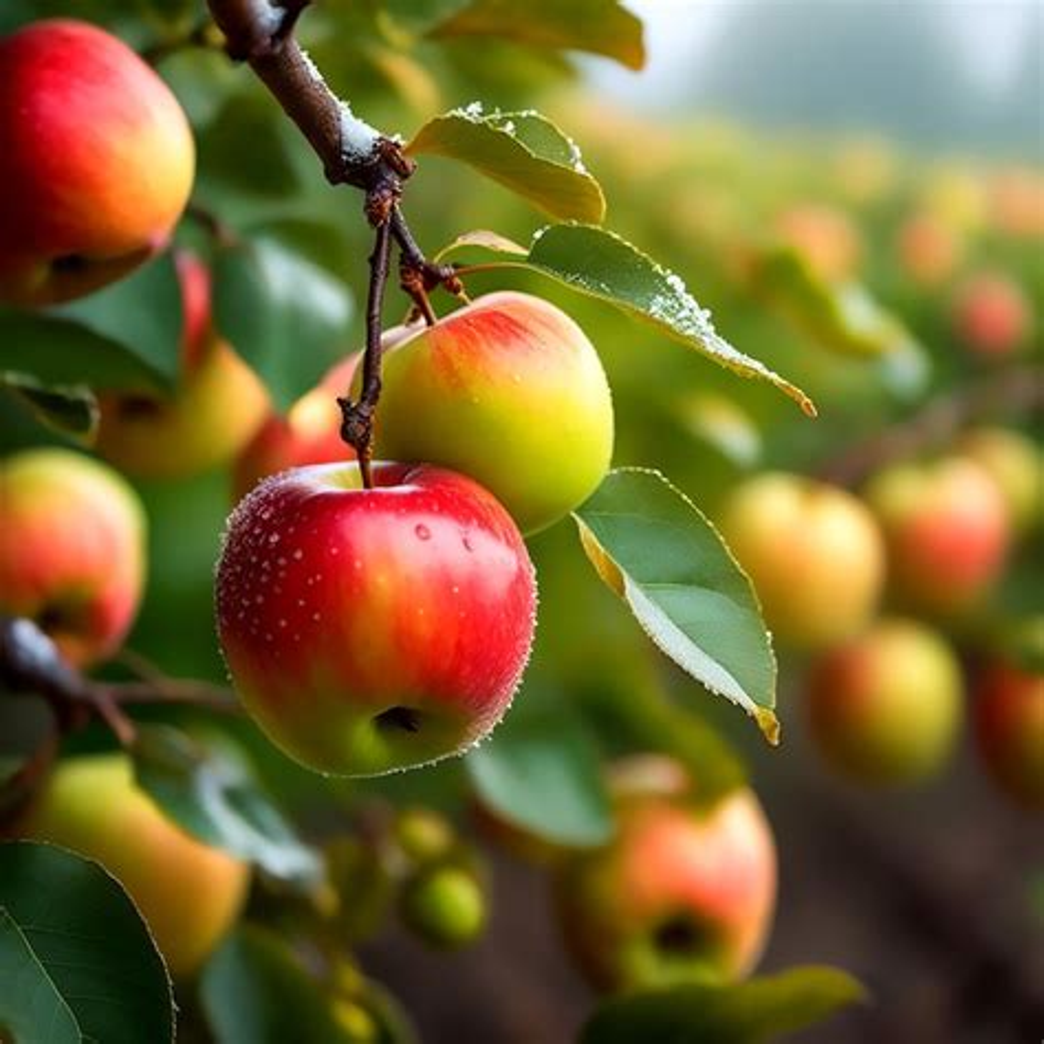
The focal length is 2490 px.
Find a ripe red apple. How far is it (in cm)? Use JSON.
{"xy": [375, 613], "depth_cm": 55.0}
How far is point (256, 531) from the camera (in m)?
0.563
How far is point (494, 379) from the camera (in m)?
0.581
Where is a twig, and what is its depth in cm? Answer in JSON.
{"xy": [371, 360], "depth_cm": 54.9}
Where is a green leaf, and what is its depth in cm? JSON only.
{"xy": [626, 287], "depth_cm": 57.6}
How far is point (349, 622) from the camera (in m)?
0.550
